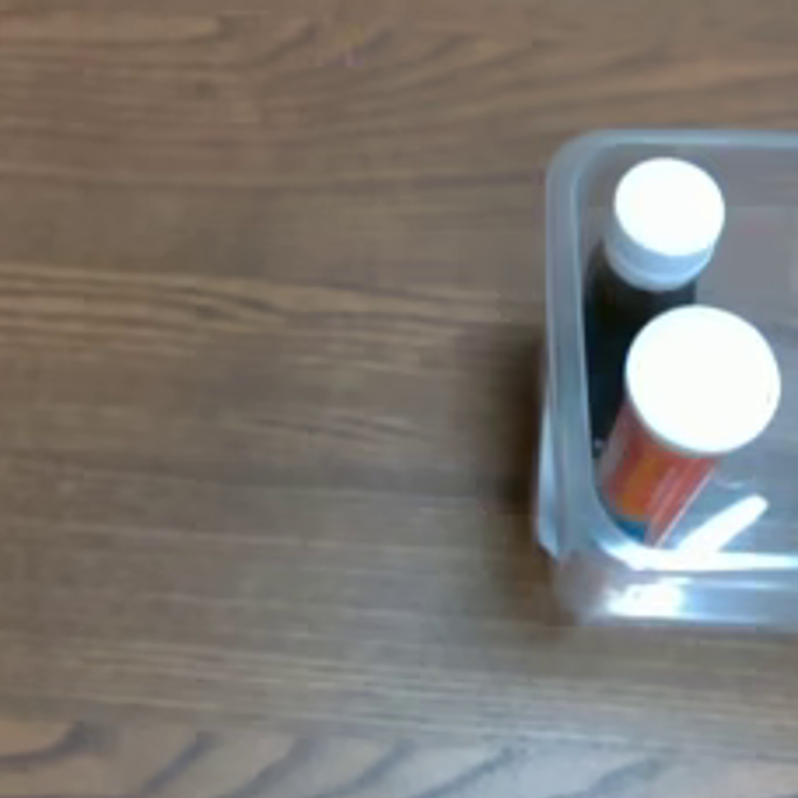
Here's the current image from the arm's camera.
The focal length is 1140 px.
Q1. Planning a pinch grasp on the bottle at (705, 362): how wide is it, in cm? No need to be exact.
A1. 3 centimeters

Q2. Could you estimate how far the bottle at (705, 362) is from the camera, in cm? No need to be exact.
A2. 25 centimeters

